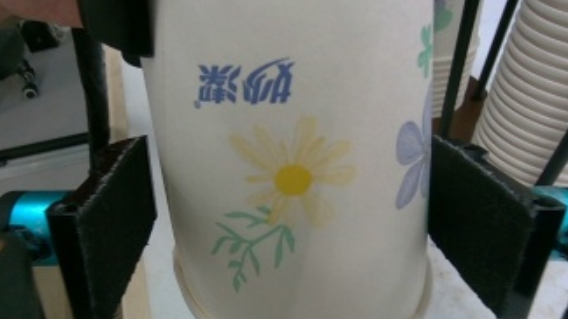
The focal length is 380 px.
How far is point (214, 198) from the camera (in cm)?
8.5
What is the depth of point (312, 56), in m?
0.07
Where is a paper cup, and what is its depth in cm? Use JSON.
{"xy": [288, 70], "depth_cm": 7.0}
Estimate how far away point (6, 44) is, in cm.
35.4
